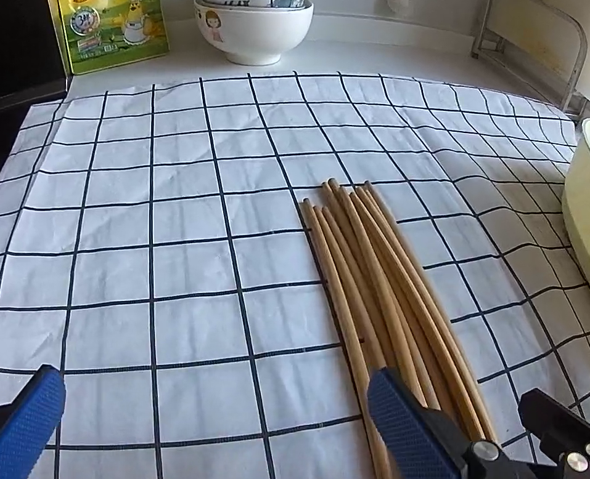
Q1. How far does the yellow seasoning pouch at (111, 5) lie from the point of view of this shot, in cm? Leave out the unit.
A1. 35.5

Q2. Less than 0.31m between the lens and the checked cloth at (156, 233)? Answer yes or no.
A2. yes

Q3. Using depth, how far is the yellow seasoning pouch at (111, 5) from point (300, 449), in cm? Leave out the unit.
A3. 48.4

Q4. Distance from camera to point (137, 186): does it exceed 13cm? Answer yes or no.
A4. yes

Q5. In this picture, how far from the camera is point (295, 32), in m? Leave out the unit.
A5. 0.376

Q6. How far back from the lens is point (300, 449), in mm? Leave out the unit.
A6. 149

